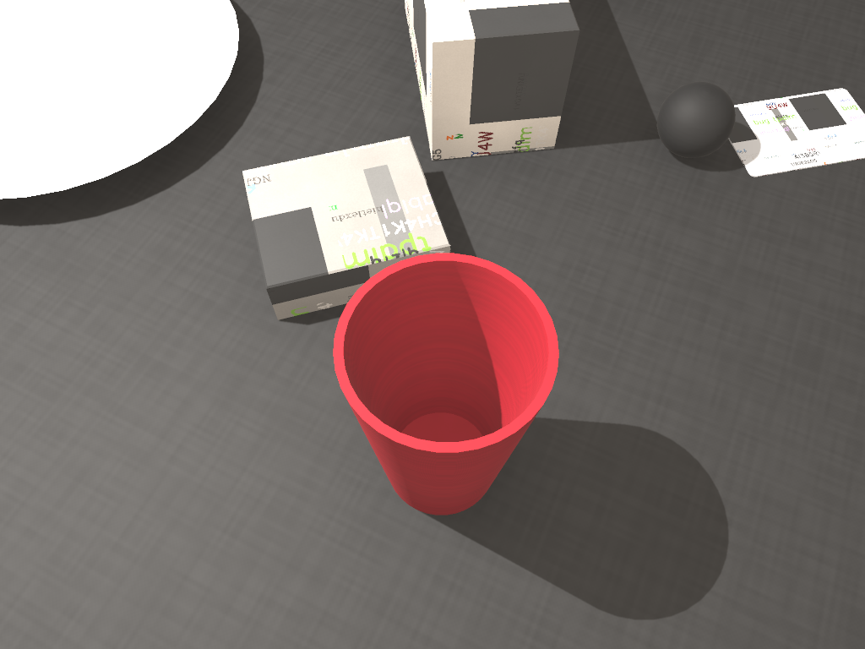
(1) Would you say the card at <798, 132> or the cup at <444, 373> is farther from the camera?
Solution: the card
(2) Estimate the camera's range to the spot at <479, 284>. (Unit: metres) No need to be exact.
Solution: 0.23 m
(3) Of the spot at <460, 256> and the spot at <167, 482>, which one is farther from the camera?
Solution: the spot at <167, 482>
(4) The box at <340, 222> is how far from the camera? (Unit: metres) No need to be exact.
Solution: 0.33 m
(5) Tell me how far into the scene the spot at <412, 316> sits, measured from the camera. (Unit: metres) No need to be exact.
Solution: 0.24 m
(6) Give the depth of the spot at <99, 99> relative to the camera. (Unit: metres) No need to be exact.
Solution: 0.40 m
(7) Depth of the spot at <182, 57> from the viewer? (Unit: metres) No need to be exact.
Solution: 0.42 m
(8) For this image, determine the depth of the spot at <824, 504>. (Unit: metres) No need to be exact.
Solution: 0.29 m
